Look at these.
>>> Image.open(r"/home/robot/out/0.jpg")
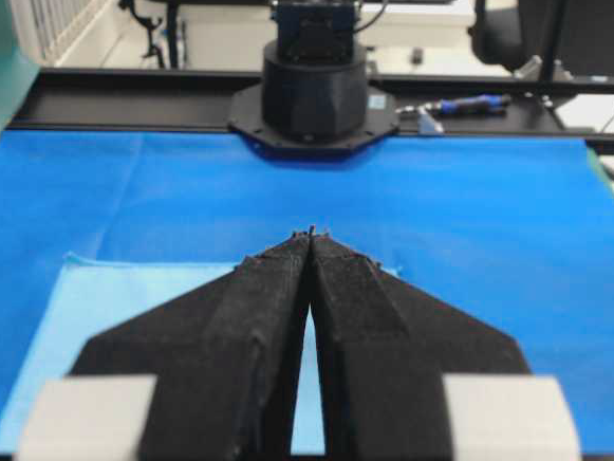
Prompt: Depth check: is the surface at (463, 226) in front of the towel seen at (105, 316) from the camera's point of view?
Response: no

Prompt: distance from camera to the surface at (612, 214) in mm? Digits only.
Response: 647

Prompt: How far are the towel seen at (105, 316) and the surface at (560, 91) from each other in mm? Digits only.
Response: 867

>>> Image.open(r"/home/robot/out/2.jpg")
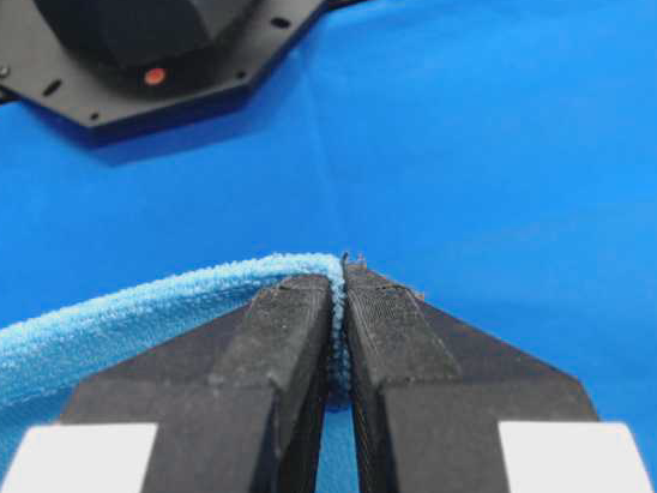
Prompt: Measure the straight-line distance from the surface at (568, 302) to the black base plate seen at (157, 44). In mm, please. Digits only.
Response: 206

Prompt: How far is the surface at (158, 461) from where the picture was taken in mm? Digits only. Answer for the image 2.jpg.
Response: 75

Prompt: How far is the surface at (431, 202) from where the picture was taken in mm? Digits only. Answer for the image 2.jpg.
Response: 283

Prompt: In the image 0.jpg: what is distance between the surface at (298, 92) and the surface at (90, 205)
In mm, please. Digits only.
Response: 241

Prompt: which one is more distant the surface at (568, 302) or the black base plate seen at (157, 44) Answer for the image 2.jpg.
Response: black base plate seen at (157, 44)

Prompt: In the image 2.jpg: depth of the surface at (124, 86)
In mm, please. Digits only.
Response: 338

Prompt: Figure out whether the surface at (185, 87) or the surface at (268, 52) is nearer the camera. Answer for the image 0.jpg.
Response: surface at (268, 52)

